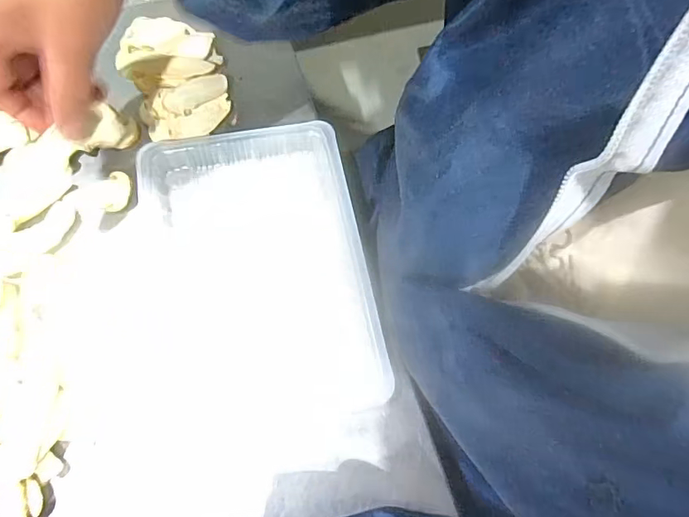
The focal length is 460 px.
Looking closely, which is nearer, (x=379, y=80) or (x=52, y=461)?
(x=52, y=461)

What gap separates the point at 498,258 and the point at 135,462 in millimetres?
244

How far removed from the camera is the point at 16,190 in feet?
1.05

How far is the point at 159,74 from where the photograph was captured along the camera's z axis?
13.63 inches

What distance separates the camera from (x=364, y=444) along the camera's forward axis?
30.0 cm

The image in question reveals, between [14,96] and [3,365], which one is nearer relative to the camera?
[14,96]

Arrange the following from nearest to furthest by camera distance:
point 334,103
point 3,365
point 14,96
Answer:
1. point 14,96
2. point 3,365
3. point 334,103

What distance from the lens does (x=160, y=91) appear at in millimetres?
347

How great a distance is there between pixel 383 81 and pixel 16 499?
3.495ft

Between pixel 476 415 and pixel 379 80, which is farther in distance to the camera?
pixel 379 80

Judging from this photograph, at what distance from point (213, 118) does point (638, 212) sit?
0.29 meters

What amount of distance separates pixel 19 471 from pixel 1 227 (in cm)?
16.7

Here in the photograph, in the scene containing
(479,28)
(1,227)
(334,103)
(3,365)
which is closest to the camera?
(479,28)

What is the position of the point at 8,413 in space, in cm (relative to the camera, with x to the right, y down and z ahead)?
(-20.9, 9.7, 27.3)

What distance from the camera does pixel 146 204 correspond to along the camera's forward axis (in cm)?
33.7

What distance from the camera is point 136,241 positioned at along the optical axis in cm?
33.2

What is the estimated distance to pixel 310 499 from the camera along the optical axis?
0.28 m

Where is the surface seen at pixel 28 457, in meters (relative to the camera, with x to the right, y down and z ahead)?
(-0.188, 0.119, 0.263)

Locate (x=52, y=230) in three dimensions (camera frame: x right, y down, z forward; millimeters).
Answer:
(-209, -20, 316)

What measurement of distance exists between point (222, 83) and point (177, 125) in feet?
0.16

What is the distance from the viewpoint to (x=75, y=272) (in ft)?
1.03

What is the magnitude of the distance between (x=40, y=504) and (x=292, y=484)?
0.491 feet

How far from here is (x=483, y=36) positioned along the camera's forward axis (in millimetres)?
217
